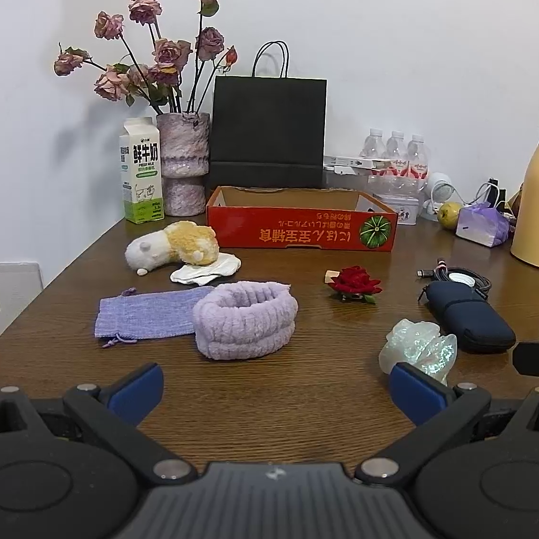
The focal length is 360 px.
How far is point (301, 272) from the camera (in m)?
0.502
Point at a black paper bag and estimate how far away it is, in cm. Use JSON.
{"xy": [266, 132], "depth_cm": 73.8}
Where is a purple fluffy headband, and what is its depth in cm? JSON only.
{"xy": [245, 318], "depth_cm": 28.5}
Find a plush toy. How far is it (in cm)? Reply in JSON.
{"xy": [169, 247], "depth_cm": 48.7}
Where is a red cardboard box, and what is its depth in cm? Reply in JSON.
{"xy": [302, 232], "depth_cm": 58.5}
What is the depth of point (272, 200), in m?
0.782
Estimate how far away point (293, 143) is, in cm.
74.7
